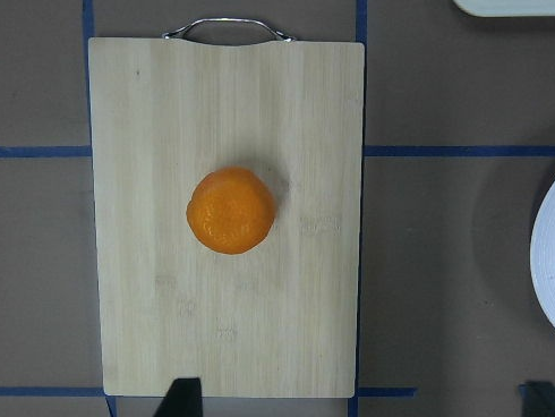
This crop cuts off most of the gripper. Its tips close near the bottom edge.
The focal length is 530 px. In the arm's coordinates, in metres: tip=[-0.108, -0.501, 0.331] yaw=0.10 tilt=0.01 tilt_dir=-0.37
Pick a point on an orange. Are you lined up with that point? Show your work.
Orange: at (231, 210)
Where the gripper would land: (328, 229)
Error right in the image ≈ -0.079 m
Error up in the image ≈ 0.029 m
Image right, in the arm's axes = (cos(yaw), sin(yaw)) = (cos(0.10), sin(0.10)) = (0.995, 0.100)
Image up, in the arm's axes = (-sin(yaw), cos(yaw)) = (-0.100, 0.995)
Move = error right · image right + error up · image up = -0.079 · (0.995, 0.100) + 0.029 · (-0.100, 0.995) = (-0.082, 0.021) m
Goal = tip + move = (-0.108, -0.501) + (-0.082, 0.021) = (-0.190, -0.480) m
Length of the move = √((-0.082)² + 0.021²) = 0.085 m
Lined up (within 0.02 m)? 0.085 ≥ 0.02, so no
